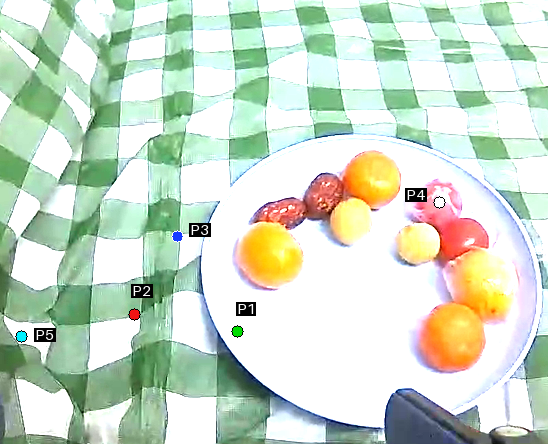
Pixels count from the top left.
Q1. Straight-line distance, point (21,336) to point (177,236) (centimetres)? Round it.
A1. approx. 11 cm

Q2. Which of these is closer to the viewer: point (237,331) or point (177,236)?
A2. point (237,331)

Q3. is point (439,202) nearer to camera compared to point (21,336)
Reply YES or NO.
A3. NO

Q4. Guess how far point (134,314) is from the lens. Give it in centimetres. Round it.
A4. approx. 32 cm

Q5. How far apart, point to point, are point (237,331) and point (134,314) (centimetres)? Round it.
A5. approx. 6 cm

